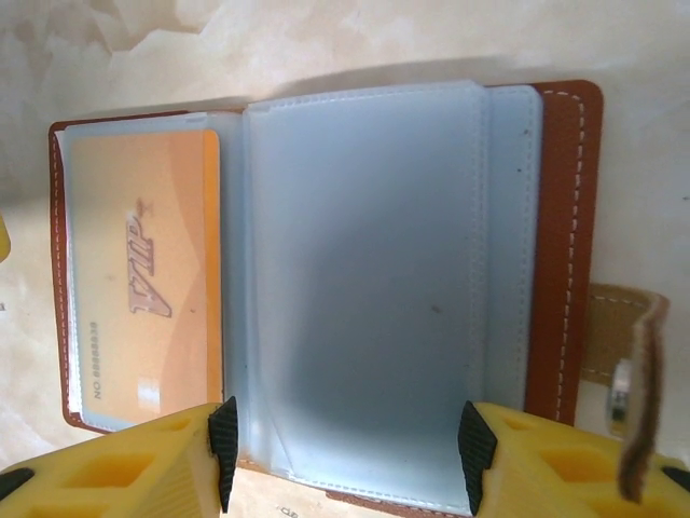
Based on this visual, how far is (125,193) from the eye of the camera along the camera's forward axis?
4.74 inches

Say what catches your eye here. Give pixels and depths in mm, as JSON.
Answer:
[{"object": "card holder", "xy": [566, 216], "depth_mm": 89}]

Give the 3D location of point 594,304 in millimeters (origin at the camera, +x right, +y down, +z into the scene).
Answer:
(53, 9, 90)

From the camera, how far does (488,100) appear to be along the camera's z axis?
0.09m

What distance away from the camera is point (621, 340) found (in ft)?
0.29

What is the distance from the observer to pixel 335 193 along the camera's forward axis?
0.10 metres

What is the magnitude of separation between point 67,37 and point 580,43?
0.15 meters

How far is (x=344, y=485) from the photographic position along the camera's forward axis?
107mm

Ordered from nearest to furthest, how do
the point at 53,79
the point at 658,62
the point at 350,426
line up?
the point at 658,62 < the point at 350,426 < the point at 53,79

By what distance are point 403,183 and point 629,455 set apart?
63 mm

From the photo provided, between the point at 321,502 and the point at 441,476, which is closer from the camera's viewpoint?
the point at 441,476

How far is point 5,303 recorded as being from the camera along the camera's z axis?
0.17 metres

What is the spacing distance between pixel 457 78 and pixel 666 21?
0.04m

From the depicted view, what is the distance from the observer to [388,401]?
9.9cm

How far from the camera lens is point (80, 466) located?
6.6cm

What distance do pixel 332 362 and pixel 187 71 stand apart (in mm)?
92

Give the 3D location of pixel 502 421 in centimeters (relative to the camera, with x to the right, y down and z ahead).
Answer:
(3.0, 3.0, 8.0)
